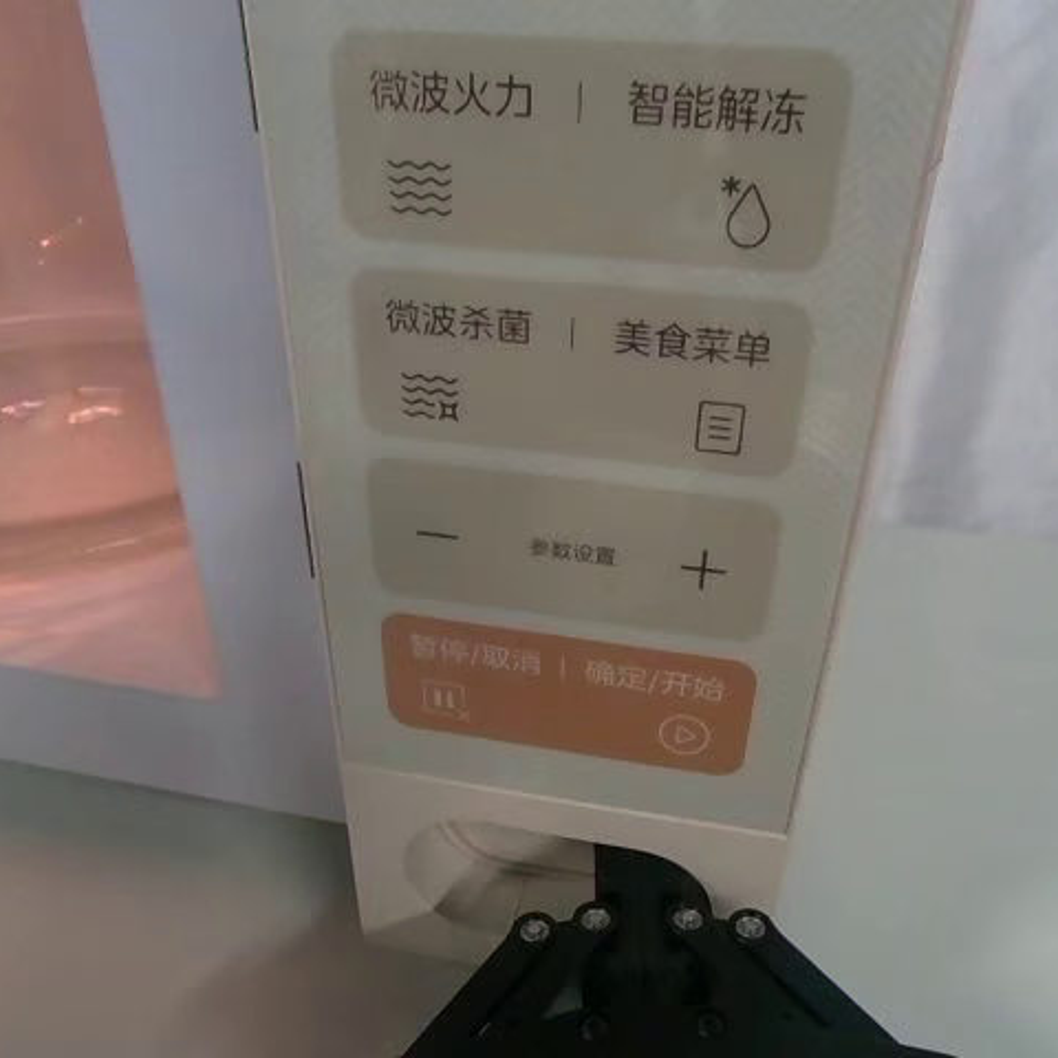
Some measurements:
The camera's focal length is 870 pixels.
Q: How long is the orange rectangular button at (508,684) in centimeters? A rough figure will do. Just the number.
A: 6
Q: From where this photo was taken, how far away is the orange rectangular button at (508,684) in centimeters? A rough figure will do. Just the number.
A: 14
